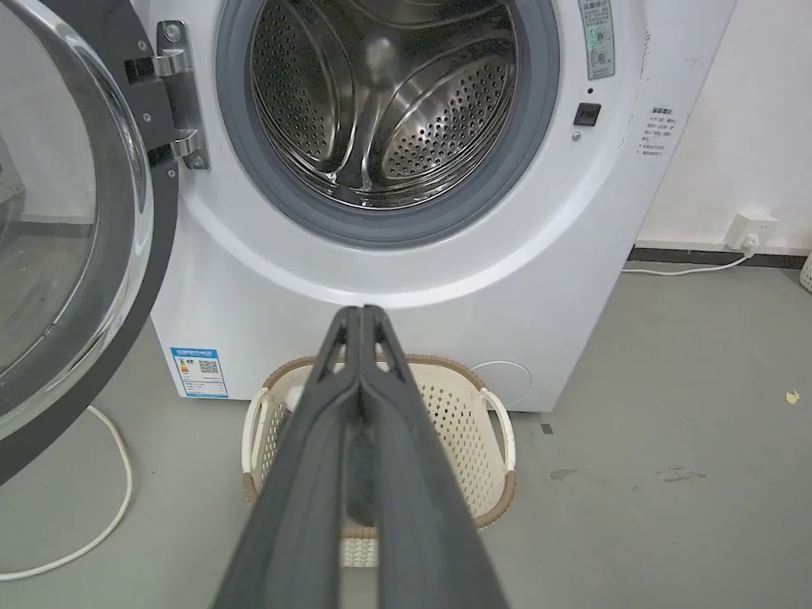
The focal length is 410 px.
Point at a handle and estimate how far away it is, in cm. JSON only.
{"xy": [486, 394], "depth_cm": 52.7}
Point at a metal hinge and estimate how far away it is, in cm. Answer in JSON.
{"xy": [174, 70], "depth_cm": 38.5}
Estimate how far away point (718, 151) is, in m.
0.93
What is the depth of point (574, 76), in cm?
39.1
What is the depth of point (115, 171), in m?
0.30
